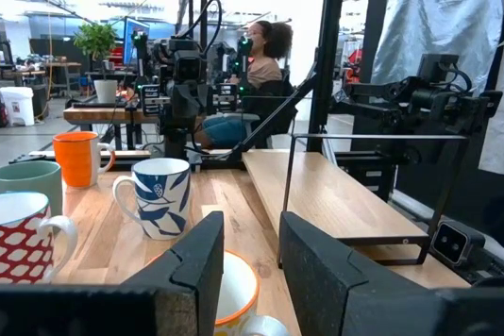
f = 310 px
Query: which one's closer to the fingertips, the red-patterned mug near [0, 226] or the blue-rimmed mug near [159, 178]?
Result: red-patterned mug
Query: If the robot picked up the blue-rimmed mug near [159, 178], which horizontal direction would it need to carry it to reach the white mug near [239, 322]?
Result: right
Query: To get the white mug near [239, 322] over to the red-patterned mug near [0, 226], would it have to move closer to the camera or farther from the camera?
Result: farther
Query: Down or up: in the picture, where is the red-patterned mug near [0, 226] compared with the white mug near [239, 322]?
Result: up
